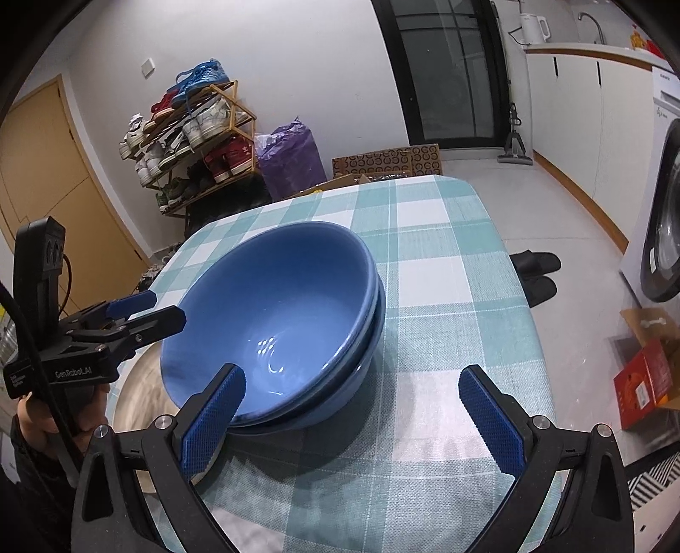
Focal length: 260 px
Of the surface at (406, 503) and the surface at (447, 379), the one with the larger depth is the surface at (447, 379).
The depth at the surface at (525, 261) is 73.9 cm.
The depth at the surface at (388, 102) is 88.2 cm.
The z-distance from the camera to the surface at (171, 212) is 111.1 cm.
